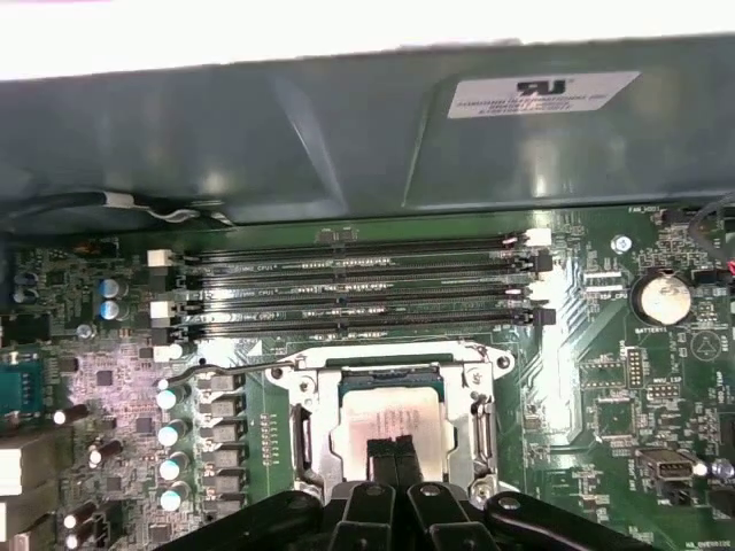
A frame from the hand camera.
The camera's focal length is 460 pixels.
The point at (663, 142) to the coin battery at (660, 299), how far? 9 centimetres.
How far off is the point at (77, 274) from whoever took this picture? 20 centimetres.
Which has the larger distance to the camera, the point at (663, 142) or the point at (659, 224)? The point at (659, 224).
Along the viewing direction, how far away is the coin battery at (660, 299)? 18 centimetres.
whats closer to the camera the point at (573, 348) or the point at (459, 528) The point at (459, 528).
